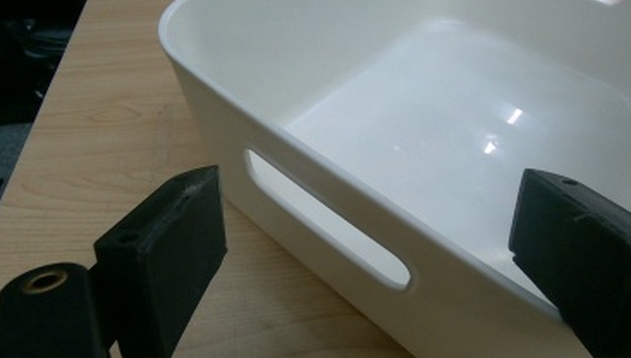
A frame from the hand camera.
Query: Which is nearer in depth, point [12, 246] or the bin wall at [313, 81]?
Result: Point [12, 246] is in front.
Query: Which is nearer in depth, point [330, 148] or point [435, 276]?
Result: Point [435, 276] is in front.
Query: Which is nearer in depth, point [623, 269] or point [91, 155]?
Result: Point [623, 269] is in front.
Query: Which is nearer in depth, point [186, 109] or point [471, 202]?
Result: Point [471, 202] is in front.
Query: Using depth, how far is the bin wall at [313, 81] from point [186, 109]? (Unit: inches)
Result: They're about 3.5 inches apart.
